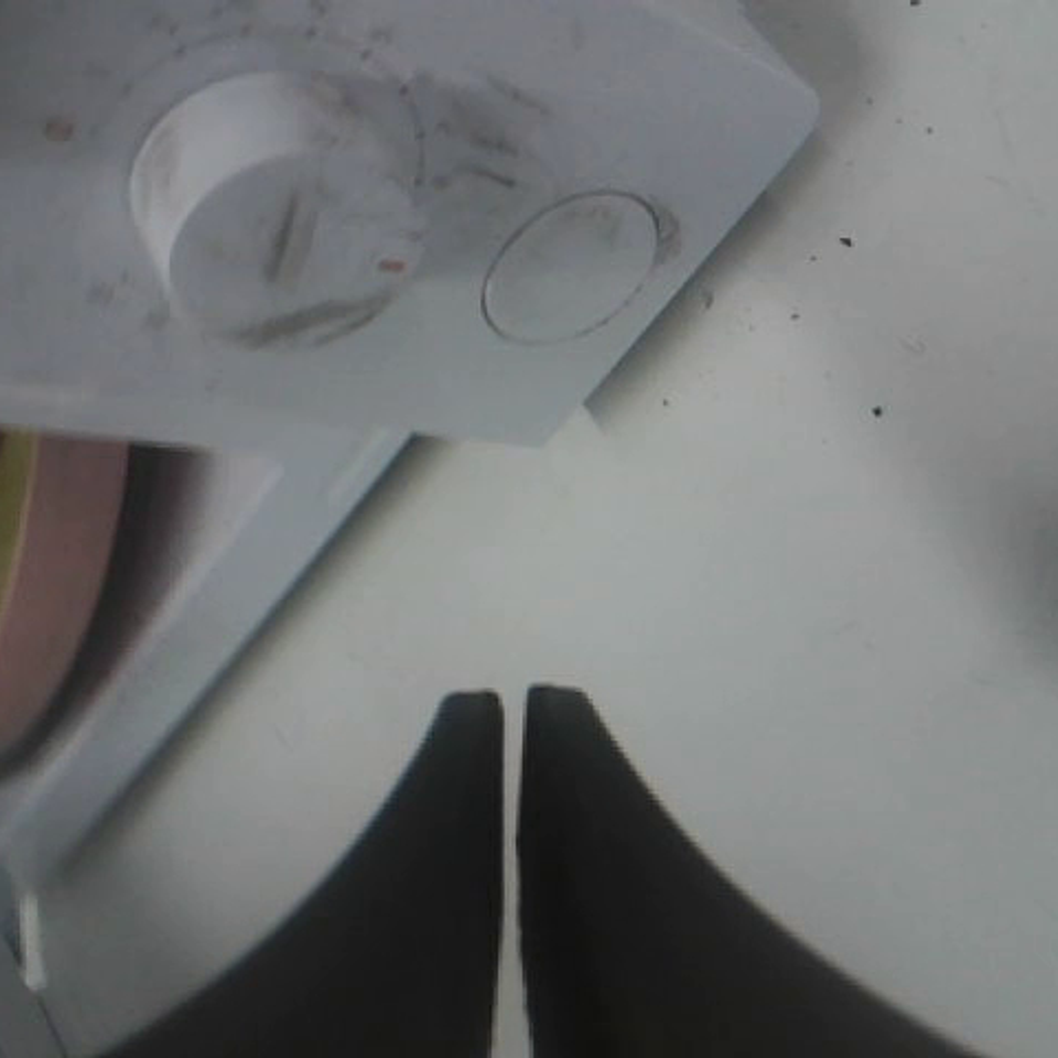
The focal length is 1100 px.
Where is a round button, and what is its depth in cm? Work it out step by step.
Pixel: (571, 263)
Edges: (505, 336), (637, 204)
Size in the image = √((637 − 505)² + (336 − 204)²) = 187 px
Physical size ≈ 3.4 cm
Distance = focal length × physical size / size in the image = 1100 × 3.4 / 187 = 20.0 cm
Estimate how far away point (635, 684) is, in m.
0.241
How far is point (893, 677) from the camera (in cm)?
19.8
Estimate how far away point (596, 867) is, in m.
0.082
